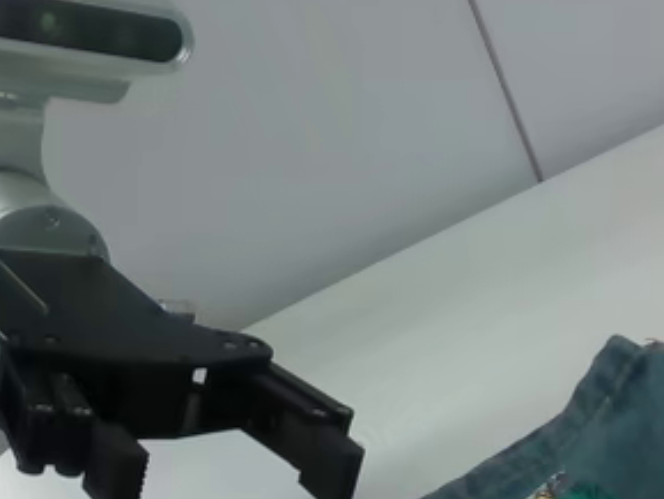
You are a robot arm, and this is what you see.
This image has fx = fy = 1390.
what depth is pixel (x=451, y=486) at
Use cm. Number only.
55.2
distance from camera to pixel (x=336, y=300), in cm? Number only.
84.5
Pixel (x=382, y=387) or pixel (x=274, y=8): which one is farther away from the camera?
pixel (x=274, y=8)
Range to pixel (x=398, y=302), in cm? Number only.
79.7
